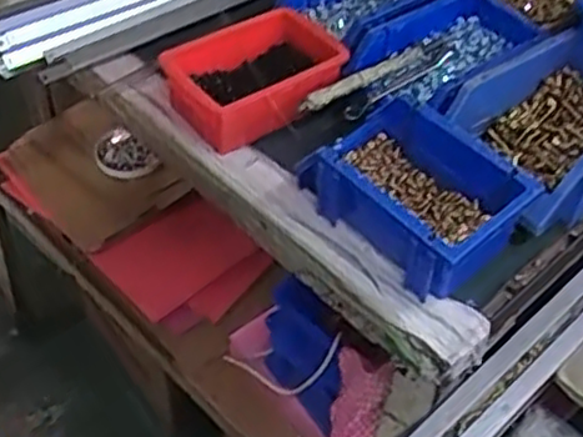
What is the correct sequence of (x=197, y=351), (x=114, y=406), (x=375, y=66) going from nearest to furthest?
(x=375, y=66) < (x=197, y=351) < (x=114, y=406)

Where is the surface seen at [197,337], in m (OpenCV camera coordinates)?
(-0.119, 0.152, 1.042)

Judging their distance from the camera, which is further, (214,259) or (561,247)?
(214,259)

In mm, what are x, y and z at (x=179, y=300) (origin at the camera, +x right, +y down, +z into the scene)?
(-144, 104, 1047)

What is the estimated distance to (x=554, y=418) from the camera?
0.596 meters

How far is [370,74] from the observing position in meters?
0.718

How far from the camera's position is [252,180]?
26.76 inches

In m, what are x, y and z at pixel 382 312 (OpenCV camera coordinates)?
(0.067, 0.069, 0.605)

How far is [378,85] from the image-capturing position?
0.721 metres

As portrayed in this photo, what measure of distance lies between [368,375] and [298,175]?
18.8 centimetres

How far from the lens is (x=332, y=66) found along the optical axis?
2.371 feet

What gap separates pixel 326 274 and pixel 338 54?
20.9 centimetres

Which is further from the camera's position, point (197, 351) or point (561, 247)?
point (197, 351)

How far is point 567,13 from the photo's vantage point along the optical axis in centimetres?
78.9

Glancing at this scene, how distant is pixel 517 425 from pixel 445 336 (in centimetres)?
8.4

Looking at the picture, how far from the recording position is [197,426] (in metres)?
1.298

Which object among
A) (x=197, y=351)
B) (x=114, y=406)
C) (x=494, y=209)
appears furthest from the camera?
(x=114, y=406)

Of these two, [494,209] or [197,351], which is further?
[197,351]

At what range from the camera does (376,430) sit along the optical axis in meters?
0.689

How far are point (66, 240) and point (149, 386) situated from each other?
344 millimetres

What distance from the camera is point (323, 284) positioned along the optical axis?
0.640 meters

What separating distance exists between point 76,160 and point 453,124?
68.9 cm

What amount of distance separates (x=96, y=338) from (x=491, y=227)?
0.943 metres
